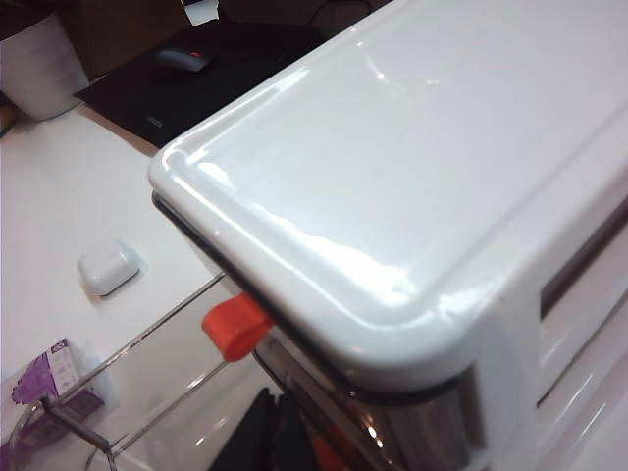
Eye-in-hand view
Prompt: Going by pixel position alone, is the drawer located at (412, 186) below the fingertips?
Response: no

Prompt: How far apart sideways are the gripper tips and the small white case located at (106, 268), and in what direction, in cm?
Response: 17.2 left

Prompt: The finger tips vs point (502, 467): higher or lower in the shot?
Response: higher

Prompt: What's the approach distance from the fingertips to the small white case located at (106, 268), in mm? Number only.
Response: 235

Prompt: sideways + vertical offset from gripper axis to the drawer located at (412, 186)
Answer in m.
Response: 0.031 right; 0.034 up

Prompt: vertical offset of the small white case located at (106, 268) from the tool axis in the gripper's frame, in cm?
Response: 13.6 down

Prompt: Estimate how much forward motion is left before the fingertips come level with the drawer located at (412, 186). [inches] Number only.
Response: 1.5

